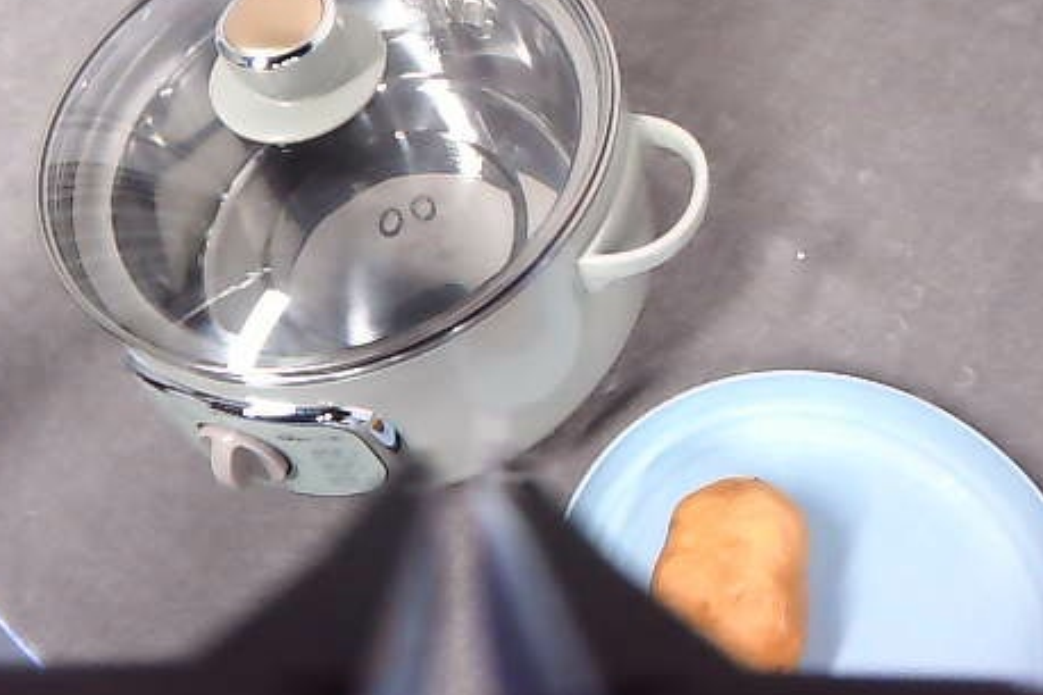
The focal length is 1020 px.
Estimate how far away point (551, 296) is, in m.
0.378
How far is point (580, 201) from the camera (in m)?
0.373
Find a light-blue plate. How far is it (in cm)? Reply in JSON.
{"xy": [948, 571], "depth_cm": 40.3}
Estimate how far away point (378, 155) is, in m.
0.529
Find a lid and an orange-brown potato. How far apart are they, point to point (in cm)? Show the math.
Lid: pixel (260, 185), depth ≈ 51.0 cm
Orange-brown potato: pixel (730, 571), depth ≈ 37.0 cm
Offset across the image ≈ 24.9 cm
Depth offset = 51.0 - 37.0 = 14.0 cm
Straight-line distance = sqrt(offset across the image^2 + depth offset^2) = sqrt(24.9^2 + 14.0^2) = 28.6 cm
